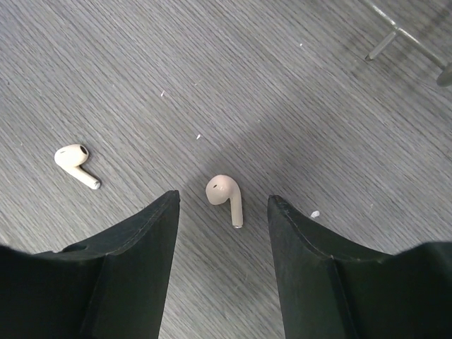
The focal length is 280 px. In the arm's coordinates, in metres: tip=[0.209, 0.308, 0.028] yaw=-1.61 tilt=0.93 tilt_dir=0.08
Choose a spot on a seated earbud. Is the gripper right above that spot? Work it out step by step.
Seated earbud: pixel (222, 188)
Spot straight below the gripper: (223, 201)
Error right in the image ≈ 0.001 m
Error up in the image ≈ 0.007 m
Image right, in the arm's axes = (cos(yaw), sin(yaw)) = (cos(-1.61), sin(-1.61)) = (-0.039, -0.999)
Image up, in the arm's axes = (-sin(yaw), cos(yaw)) = (0.999, -0.039)
Move = error right · image right + error up · image up = 0.001 · (-0.039, -0.999) + 0.007 · (0.999, -0.039) = (0.007, -0.001) m
Goal = tip + move = (0.209, 0.308) + (0.007, -0.001) = (0.216, 0.307) m
Distance to move = √(0.007² + (-0.001)²) = 0.007 m
Lined up (within 0.02 m)? 0.007 < 0.02, so yes
